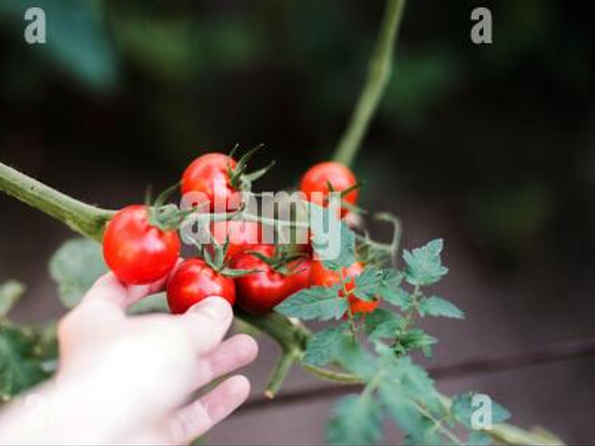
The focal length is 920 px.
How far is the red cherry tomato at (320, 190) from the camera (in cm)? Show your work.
Edges: (303, 174), (356, 201)
Real size ≈ 2.5 cm
Size in the image = √((356 - 303)² + (201 - 174)²) = 59 px
Depth = focal length × real size / size in the image = 920 × 2.5 / 59 = 39.0 cm
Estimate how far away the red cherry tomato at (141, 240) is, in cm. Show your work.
Edges: (141, 205), (141, 285)
Real size ≈ 2.9 cm
Size in the image = 285 - 205 = 80 px
Depth = focal length × real size / size in the image = 920 × 2.9 / 80 = 33.4 cm
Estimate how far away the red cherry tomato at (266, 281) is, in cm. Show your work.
Edges: (229, 264), (311, 264)
Real size ≈ 3.2 cm
Size in the image = 311 - 229 = 82 px
Depth = focal length × real size / size in the image = 920 × 3.2 / 82 = 35.9 cm
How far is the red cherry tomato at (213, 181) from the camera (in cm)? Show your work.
Edges: (180, 191), (238, 191)
Real size ≈ 2.2 cm
Size in the image = 238 - 180 = 58 px
Depth = focal length × real size / size in the image = 920 × 2.2 / 58 = 34.9 cm
